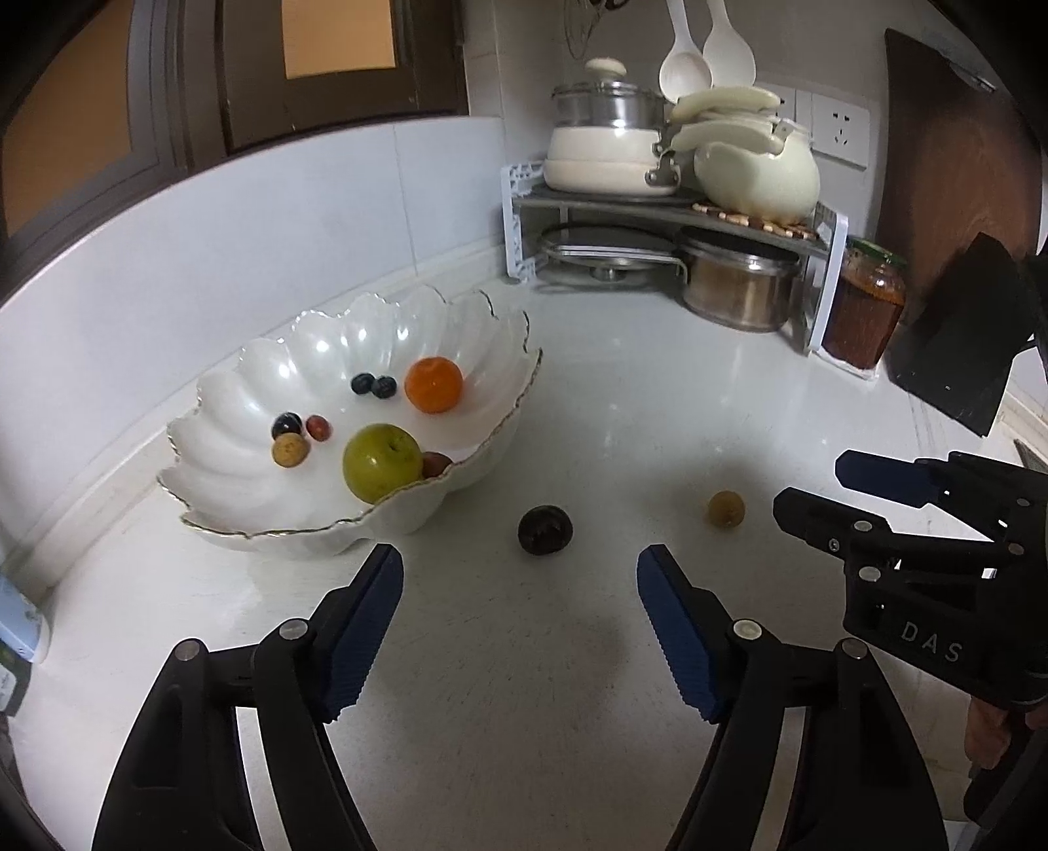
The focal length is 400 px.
(1) A cursor meant for the small yellow-brown fruit @ (724, 510) was placed on the dark round fruit @ (546, 531) by mistake. Which direction, as seen in this photo, corrects it: left or right?
Solution: right
(2) Between the dark round fruit @ (546, 531) and the green apple, which would max() with key set to pixel x return, the green apple or the dark round fruit @ (546, 531)?
Solution: the dark round fruit
(3) A lid slides in horizontally and hides the small yellow-brown fruit @ (724, 510) only after hiding the green apple. From which side of the image does it enter: right or left?
Solution: left
